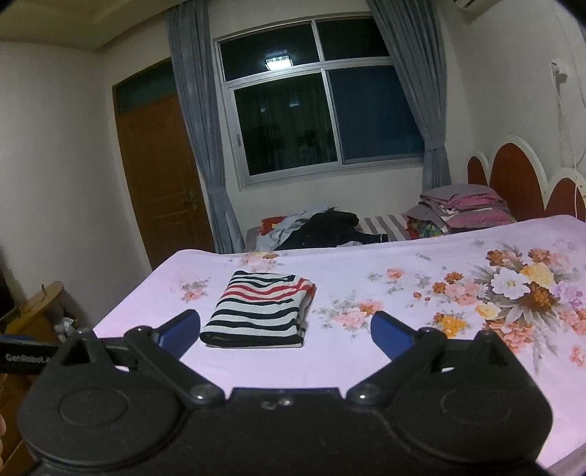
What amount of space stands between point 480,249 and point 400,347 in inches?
33.48

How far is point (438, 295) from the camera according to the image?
1.907ft

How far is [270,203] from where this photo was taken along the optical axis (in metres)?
2.29

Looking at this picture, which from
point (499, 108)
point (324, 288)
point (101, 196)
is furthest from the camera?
point (101, 196)

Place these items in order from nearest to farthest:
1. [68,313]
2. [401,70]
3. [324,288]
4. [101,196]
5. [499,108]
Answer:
[324,288] < [499,108] < [68,313] < [401,70] < [101,196]

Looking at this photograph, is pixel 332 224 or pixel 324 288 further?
pixel 332 224

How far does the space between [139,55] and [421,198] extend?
286.5 centimetres

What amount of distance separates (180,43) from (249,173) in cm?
137.7

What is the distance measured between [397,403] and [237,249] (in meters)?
2.29

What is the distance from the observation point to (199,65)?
5.899 feet

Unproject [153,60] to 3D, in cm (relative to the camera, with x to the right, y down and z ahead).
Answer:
(-127.6, -181.0, 189.3)

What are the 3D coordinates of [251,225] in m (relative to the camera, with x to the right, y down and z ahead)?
(-0.318, -0.218, 2.369)

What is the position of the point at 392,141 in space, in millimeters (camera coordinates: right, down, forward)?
(889, -917, 2047)

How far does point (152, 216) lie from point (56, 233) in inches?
40.67

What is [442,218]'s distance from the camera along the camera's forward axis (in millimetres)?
1283

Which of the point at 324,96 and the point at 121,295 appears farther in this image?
the point at 121,295

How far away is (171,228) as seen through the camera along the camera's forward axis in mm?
2478

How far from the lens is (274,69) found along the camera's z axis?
1.95m

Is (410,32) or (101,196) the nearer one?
(410,32)

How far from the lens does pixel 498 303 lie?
480 millimetres

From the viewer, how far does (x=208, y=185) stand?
216.7 cm

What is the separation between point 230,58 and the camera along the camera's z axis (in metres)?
1.94

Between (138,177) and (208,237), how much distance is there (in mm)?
964
